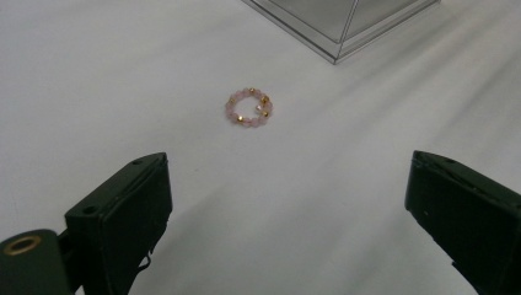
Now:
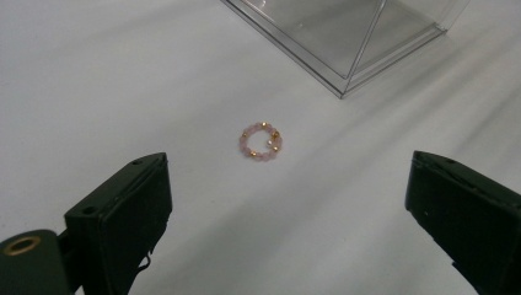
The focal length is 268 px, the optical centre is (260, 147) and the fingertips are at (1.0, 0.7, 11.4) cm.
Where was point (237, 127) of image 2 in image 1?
[223, 91]
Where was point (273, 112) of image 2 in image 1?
[261, 78]
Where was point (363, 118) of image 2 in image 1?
[357, 84]
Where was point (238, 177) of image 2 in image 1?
[225, 144]
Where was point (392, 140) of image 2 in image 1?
[388, 106]
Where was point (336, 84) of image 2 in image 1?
[328, 49]
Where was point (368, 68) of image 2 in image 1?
[361, 33]
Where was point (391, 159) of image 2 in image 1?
[387, 126]
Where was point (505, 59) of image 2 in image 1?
[503, 24]
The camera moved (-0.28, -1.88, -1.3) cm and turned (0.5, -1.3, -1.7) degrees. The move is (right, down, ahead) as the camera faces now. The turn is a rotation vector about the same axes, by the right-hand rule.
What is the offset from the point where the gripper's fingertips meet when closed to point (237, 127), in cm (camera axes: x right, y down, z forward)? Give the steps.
Match in image 1: (223, 91)
Lens distortion: small
Without the rotation = (223, 91) rotated by (-0.5, 1.3, 1.7) degrees = (231, 93)
Parallax in y = 93 - 127 = -34 px
Pixels from centre = 93 - 147 = -54 px
Depth = (focal length · move down - pixels from centre · move ahead) / parallax = (268 · (-1.88) - (-54) · (-1.3)) / (-34) = (-503.84 - 70.2) / (-34) = -574.04 / (-34) = 16.9 cm
Right of the camera = (x - centre x) · depth / focal length = (237 - 260) · 16.9 / 268 = -1.5 cm
Down from the camera = (y - centre y) · depth / focal length = (127 - 147) · 16.9 / 268 = -1.3 cm
Offset = (right, down, depth) - fingertips = (-1.5, -1.3, 16.9) - (1.0, 0.7, 11.4) = (-2.5, -2.0, 5.5) cm
Would closing now pinch that exact spot? no
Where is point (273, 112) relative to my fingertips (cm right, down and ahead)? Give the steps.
Match in image 1: (261, 78)
Lens distortion: small
Without the rotation = (261, 78) rotated by (-0.5, 1.3, 1.7) degrees = (269, 81)
Parallax in y = 81 - 112 = -31 px
Pixels from centre = 81 - 147 = -66 px
Depth = (focal length · move down - pixels from centre · move ahead) / parallax = (268 · (-1.88) - (-66) · (-1.3)) / (-31) = (-503.84 - 85.8) / (-31) = -589.64 / (-31) = 19.0 cm
Right of the camera = (x - centre x) · depth / focal length = (273 - 260) · 19.0 / 268 = 0.9 cm
Down from the camera = (y - centre y) · depth / focal length = (112 - 147) · 19.0 / 268 = -2.5 cm
Offset = (right, down, depth) - fingertips = (0.9, -2.5, 19.0) - (1.0, 0.7, 11.4) = (-0.1, -3.2, 7.6) cm
Would closing now pinch that exact spot? no
